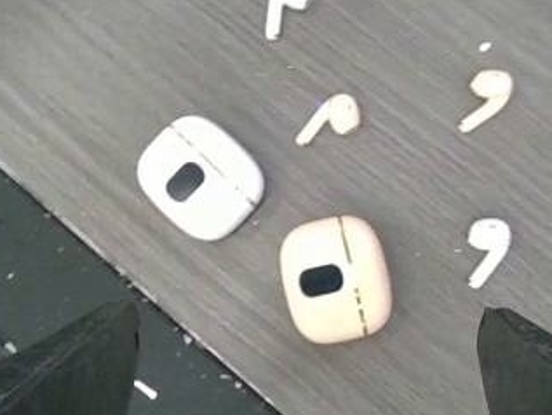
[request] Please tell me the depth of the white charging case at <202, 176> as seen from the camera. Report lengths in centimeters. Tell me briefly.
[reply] I'd estimate 29.5 cm.
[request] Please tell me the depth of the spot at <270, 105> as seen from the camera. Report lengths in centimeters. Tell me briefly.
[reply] I'd estimate 32.1 cm.
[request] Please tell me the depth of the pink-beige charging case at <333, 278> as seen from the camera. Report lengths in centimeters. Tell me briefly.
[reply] I'd estimate 28.1 cm.
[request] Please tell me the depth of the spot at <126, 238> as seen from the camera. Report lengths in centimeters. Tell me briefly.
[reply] I'd estimate 31.9 cm.
